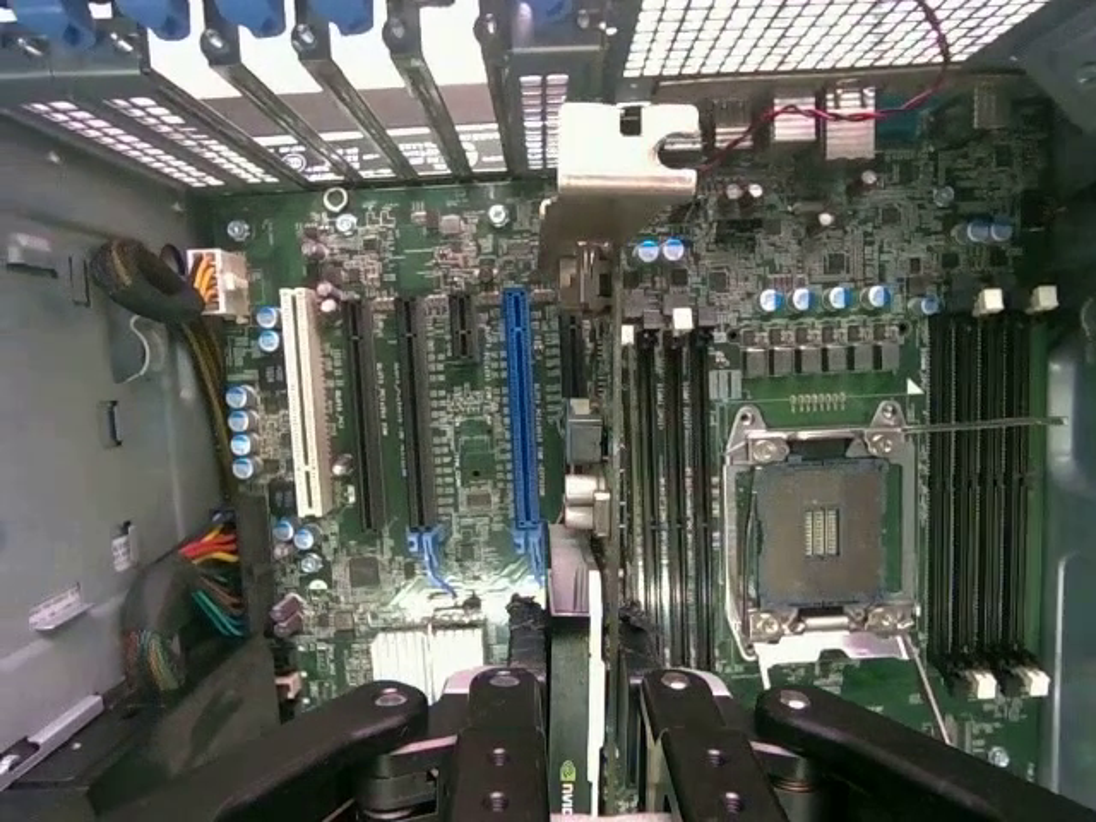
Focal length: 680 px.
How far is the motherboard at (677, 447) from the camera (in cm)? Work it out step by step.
Actual size ≈ 31.6 cm
Opposite edges: (234, 465), (1042, 434)
Size in pixels = √((1042 - 234)² + (465 - 434)²) = 809 px
Distance = focal length × actual size / size in pixels = 680 × 31.6 / 809 = 26.6 cm
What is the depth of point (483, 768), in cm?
8.1
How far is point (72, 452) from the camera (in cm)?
19.0
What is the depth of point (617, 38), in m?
0.185
